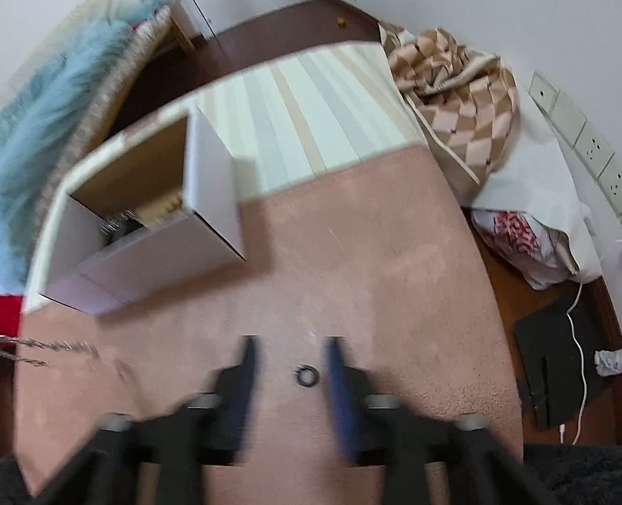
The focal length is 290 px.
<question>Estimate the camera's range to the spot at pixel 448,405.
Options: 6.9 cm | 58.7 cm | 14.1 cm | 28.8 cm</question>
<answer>14.1 cm</answer>
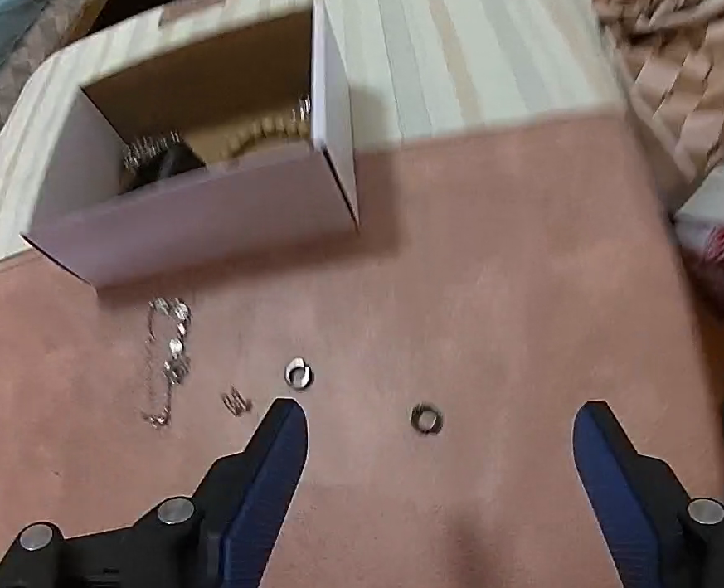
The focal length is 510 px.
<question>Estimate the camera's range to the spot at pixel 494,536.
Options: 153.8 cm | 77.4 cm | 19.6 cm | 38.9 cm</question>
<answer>19.6 cm</answer>
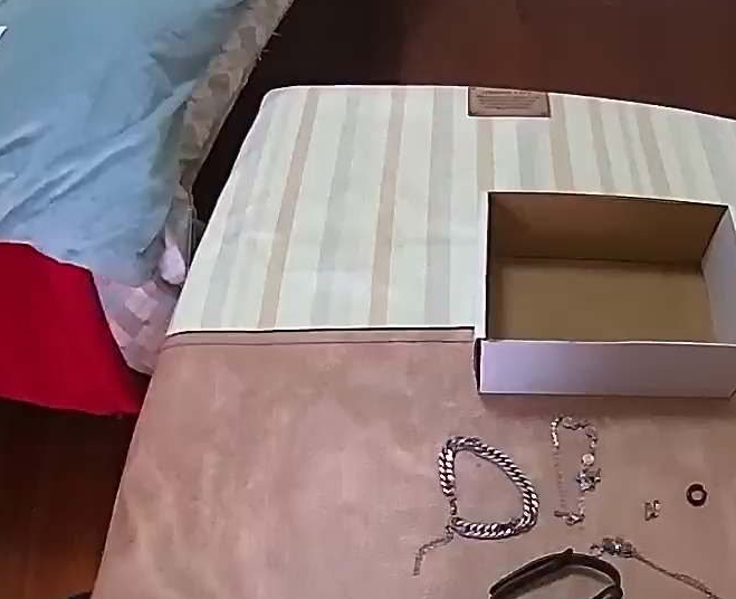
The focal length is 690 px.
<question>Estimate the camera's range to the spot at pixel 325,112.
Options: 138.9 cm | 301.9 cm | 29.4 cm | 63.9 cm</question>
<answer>63.9 cm</answer>
